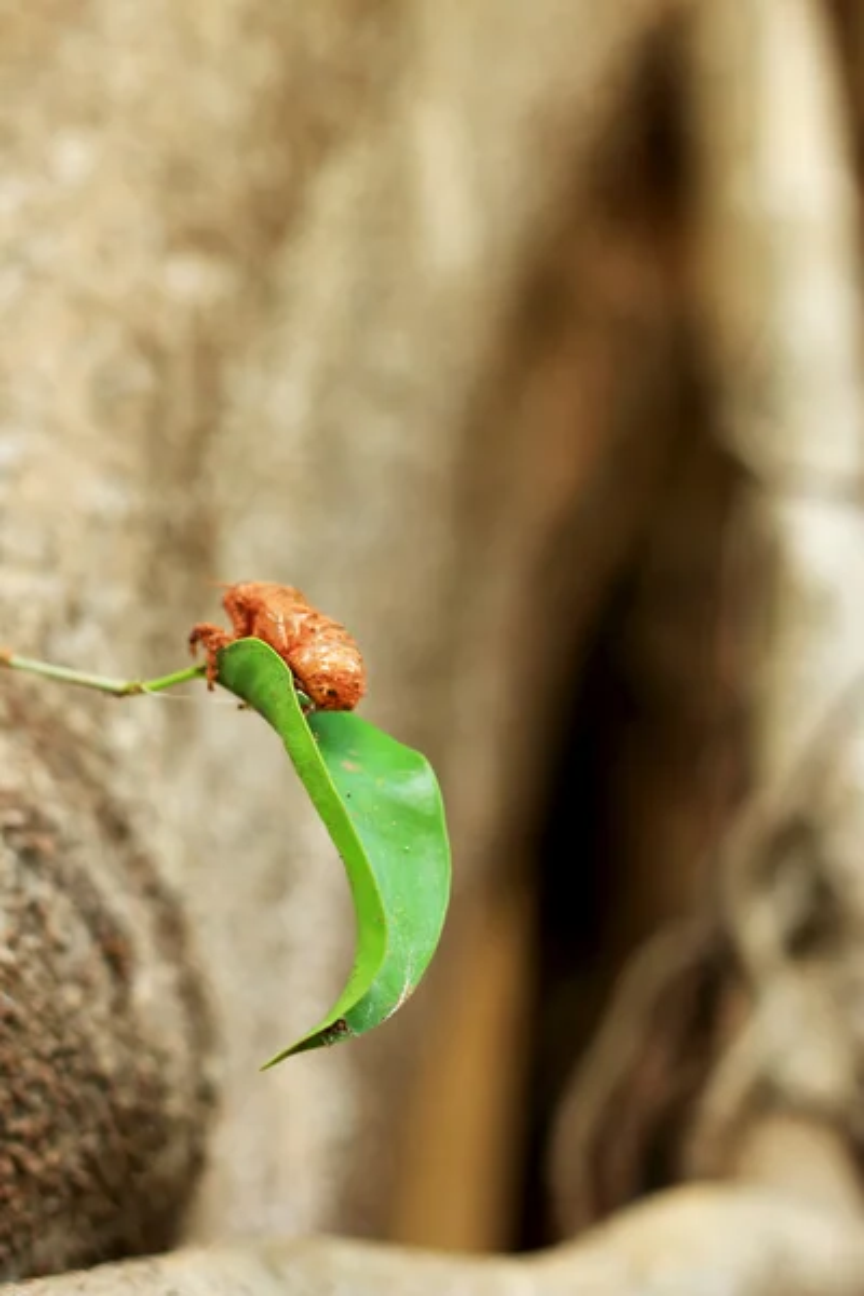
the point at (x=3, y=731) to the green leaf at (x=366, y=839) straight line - 0.092 meters.
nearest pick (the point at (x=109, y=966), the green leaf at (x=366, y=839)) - The green leaf at (x=366, y=839).
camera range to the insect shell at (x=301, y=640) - 0.282 meters.
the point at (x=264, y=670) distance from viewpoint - 0.274 meters.
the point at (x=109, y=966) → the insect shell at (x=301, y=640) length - 0.089 meters.
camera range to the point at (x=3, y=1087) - 0.306 meters.
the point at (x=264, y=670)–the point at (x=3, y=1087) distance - 0.076 meters.
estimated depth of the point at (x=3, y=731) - 0.339 meters.
